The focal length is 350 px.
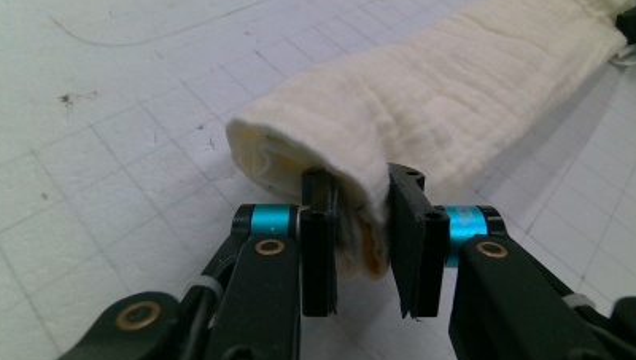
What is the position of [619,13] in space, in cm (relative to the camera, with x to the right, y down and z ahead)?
(19.3, -10.7, 21.4)

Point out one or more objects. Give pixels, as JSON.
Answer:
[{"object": "towel", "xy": [434, 97]}]

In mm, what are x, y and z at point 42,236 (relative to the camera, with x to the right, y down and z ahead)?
(-85, 17, 108)

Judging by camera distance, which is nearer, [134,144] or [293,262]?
[293,262]

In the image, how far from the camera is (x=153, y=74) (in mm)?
151

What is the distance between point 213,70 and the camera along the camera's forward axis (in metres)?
0.16

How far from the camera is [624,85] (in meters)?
0.21

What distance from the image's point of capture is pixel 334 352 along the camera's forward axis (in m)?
0.10

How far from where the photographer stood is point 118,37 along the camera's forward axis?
161mm

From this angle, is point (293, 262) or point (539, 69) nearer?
point (293, 262)

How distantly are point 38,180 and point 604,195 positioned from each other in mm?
228

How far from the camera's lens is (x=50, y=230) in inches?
4.30

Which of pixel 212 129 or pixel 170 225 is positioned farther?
pixel 212 129

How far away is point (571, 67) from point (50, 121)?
0.808 feet

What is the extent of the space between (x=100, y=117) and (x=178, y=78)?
0.04m

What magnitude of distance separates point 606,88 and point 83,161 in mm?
272

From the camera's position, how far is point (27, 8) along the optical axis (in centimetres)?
16.1

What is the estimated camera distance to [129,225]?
0.11 m
